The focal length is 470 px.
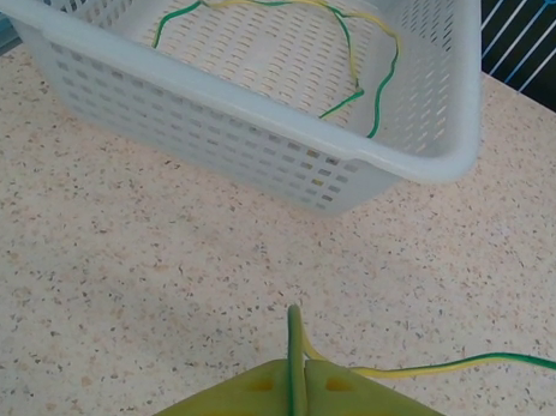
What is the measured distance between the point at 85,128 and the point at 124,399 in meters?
0.171

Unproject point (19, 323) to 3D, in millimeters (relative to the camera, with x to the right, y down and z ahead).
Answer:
(-125, 56, 228)

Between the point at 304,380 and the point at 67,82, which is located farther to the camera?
the point at 67,82

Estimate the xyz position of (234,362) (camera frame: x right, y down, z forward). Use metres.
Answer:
(-0.023, 0.082, 0.245)

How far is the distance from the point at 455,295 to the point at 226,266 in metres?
0.155

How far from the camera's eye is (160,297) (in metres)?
0.254

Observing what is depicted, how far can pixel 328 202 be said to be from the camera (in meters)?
0.283

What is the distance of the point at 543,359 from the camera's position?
0.980 feet

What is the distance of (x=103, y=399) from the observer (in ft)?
0.718

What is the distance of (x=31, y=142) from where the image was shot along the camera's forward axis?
28.7cm

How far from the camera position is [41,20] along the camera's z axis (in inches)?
7.85

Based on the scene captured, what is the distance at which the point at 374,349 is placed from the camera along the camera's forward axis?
0.886ft

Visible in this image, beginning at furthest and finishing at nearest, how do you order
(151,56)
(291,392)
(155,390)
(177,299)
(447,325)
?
(447,325), (177,299), (155,390), (151,56), (291,392)

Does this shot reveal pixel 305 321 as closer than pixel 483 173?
Yes

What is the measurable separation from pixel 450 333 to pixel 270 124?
0.603 ft

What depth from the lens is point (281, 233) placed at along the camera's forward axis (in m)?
0.298

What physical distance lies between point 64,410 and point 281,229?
0.506 ft

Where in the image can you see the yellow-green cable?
[485,359]
